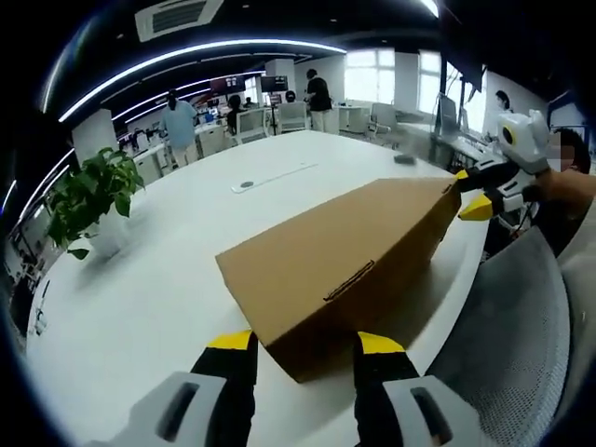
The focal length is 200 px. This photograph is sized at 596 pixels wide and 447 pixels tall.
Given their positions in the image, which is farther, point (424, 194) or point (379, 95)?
point (379, 95)

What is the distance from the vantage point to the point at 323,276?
0.358ft

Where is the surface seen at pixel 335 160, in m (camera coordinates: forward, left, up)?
(0.667, -0.102, 0.300)

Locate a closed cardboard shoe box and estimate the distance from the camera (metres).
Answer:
[348, 256], 0.120 metres

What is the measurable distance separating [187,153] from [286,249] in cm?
287.0

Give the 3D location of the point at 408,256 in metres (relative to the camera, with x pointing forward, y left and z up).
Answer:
(0.134, -0.076, -0.010)

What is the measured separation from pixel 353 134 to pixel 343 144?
152.26 inches

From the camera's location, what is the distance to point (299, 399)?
166mm

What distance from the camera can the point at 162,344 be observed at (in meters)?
0.205

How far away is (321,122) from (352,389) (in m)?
3.658

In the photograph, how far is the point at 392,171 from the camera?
0.591 metres

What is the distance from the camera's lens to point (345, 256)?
121mm

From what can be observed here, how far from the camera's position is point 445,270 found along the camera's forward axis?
0.282 metres

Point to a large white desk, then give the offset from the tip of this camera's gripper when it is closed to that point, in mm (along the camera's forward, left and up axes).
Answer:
[167, 269], offset (192, 277, -3)

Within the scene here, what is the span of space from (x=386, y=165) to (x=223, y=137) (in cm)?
279.1

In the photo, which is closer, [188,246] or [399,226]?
[399,226]

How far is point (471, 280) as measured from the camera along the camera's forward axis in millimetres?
258

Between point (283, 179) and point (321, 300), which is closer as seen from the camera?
point (321, 300)

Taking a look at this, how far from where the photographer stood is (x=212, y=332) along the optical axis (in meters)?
0.228
